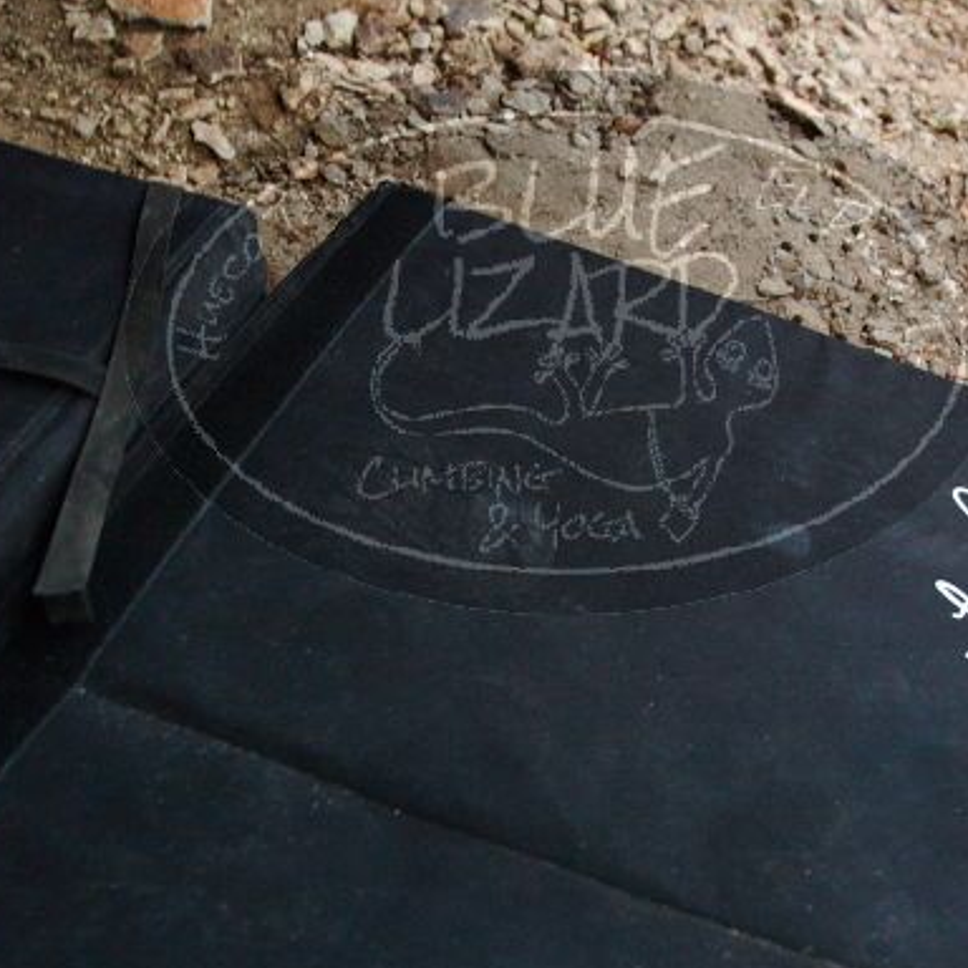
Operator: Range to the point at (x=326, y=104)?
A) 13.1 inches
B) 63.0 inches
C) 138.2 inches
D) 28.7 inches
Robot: B)
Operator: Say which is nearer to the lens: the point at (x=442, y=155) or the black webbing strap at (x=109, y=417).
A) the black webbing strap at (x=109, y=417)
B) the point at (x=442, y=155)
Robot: A)
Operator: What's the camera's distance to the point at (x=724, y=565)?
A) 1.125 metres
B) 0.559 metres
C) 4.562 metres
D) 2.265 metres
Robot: A)
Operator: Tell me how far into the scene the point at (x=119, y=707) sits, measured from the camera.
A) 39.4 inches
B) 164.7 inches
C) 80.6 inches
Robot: A)
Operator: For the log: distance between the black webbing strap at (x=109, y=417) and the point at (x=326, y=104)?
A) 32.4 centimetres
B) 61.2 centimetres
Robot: B)
